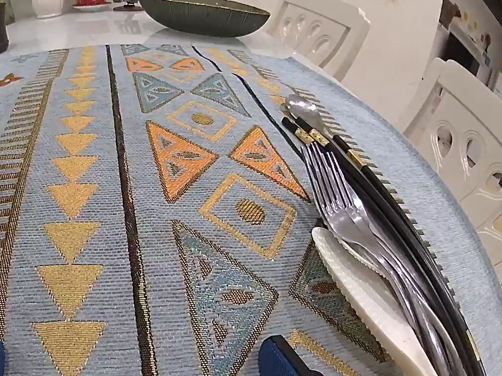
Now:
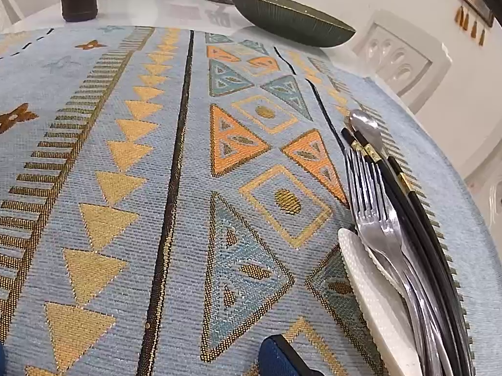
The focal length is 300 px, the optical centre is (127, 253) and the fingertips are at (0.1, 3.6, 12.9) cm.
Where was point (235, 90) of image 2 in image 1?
[166, 101]
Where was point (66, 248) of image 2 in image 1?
[36, 322]
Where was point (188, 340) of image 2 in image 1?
out of view
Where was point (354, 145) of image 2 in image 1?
[298, 133]
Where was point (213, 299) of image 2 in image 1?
[205, 338]
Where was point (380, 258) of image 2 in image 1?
[354, 247]
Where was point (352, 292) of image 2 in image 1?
[336, 288]
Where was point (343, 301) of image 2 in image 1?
[330, 300]
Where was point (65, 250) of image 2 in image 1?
[36, 325]
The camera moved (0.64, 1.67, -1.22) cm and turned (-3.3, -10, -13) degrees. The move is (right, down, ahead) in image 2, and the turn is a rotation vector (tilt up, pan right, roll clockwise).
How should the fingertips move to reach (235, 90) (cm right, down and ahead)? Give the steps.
Same point in image 1: (166, 101)
Lens distortion: too large to triangulate
Depth ~ 22.4 cm
Right of the camera ~ 9.5 cm
Down from the camera ~ -14.4 cm
Offset = (right, down, depth) - fingertips = (9.5, -14.4, 22.4) - (0.1, 3.6, 12.9) = (9.4, -18.0, 9.5) cm
Would the fingertips close on that exact spot? no
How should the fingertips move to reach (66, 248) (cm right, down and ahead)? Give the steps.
Same point in image 1: (36, 322)
Lens distortion: small
With the camera's turn undone = (36, 322) rotated by (3.3, 10, 13) degrees = (81, 286)
Parallax in y = 286 - 248 = 38 px
Pixels from centre = 286 - 253 = 33 px
Depth = (focal length * move down - pixels from centre * move ahead) / parallax = (300 * 1.67 - 33 * (-1.22)) / 38 = (501 - (-40.26)) / 38 = 541.26 / 38 = 14.2 cm
Right of the camera = (x - centre x) * depth / focal length = (66 - 127) * 14.2 / 300 = -2.9 cm
Down from the camera = (y - centre y) * depth / focal length = (248 - 253) * 14.2 / 300 = -0.2 cm
Offset = (right, down, depth) - fingertips = (-2.9, -0.2, 14.2) - (0.1, 3.6, 12.9) = (-3.0, -3.8, 1.3) cm
Would the fingertips close on that exact spot? no
